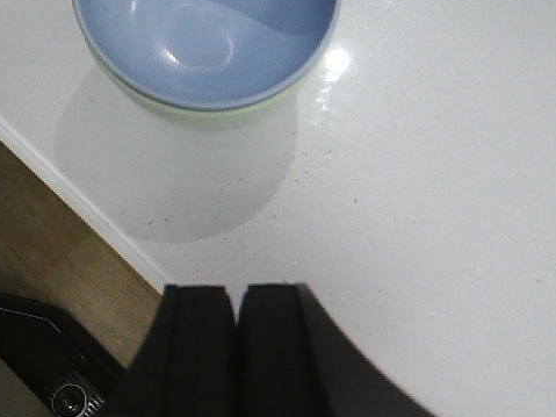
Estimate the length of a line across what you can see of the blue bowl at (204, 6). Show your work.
Actual span ≈ 12.9 cm
Edges: (74, 9), (336, 9)
Span in pixels = 336 − 74 = 262 px
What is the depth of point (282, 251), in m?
0.313
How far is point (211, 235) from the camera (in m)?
0.315
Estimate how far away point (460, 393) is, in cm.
28.9
